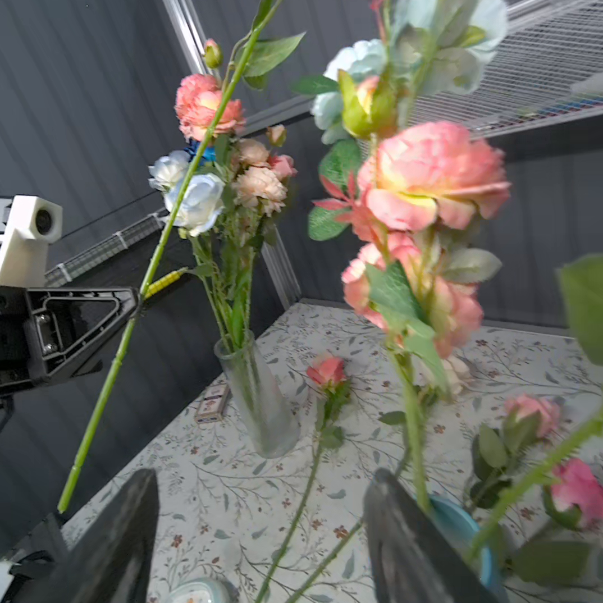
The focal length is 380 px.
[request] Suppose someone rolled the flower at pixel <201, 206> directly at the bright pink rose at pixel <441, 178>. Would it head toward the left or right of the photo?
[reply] right
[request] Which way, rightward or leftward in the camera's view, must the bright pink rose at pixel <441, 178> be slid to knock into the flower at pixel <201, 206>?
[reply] leftward
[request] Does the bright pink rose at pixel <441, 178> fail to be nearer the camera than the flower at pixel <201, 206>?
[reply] no
